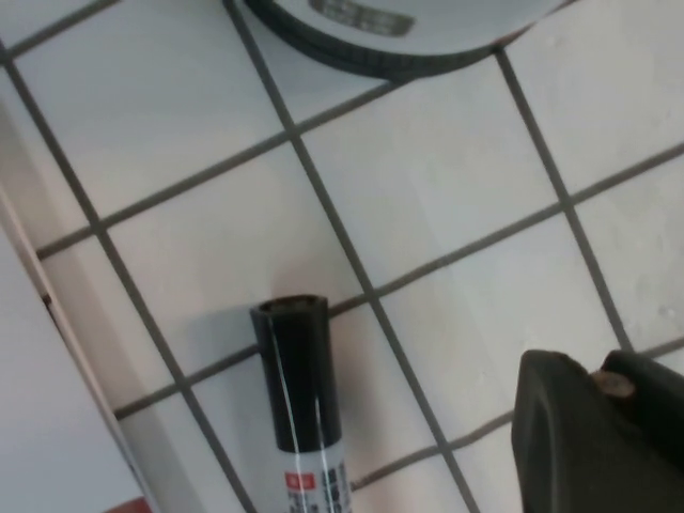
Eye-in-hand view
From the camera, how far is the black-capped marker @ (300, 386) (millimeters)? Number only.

132

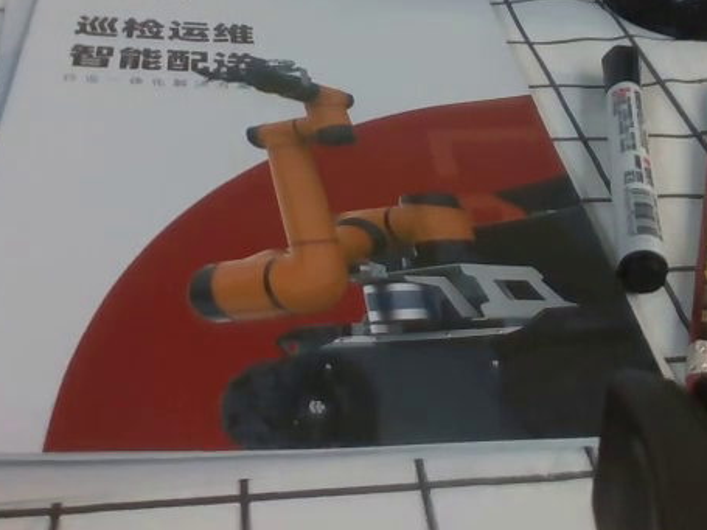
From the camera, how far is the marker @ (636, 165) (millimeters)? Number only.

347

